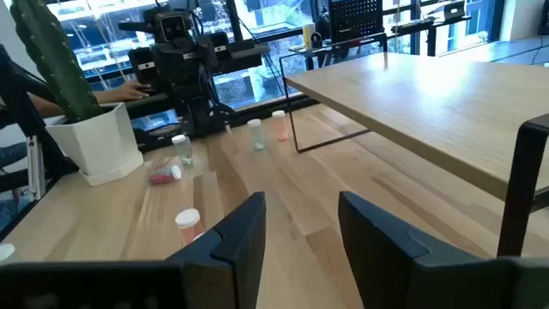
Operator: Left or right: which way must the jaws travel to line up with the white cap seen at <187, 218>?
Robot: From what I can see, left.
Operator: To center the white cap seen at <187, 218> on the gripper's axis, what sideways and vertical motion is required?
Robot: Shift 11.3 cm to the left and 11.6 cm down.
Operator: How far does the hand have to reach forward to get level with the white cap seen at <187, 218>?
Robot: Roughly 16.4 cm.
